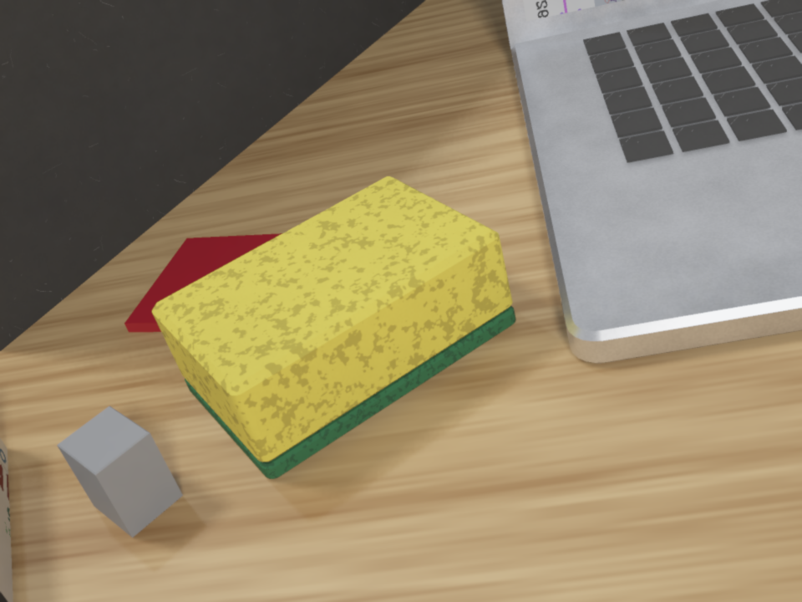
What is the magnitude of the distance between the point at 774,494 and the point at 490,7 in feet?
1.171

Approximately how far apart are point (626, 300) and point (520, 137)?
13.6 cm

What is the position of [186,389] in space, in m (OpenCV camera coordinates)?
(-0.069, 0.028, 0.316)

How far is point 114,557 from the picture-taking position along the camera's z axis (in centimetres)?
26.4

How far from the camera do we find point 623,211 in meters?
0.318

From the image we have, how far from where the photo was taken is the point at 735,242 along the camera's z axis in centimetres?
29.1

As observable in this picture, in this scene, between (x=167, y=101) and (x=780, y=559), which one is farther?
(x=167, y=101)

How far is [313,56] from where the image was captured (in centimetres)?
48.0

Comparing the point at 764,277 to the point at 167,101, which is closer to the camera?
the point at 764,277

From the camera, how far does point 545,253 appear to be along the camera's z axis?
330 mm

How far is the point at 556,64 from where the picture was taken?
0.418 m

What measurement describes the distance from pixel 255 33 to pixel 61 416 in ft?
0.678

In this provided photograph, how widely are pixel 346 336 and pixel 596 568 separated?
3.50 inches

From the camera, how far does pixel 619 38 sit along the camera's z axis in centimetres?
42.2

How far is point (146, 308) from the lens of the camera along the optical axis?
0.352m

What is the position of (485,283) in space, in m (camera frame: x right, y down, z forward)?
(0.025, -0.005, 0.289)

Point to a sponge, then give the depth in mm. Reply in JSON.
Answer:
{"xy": [336, 320], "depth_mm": 267}
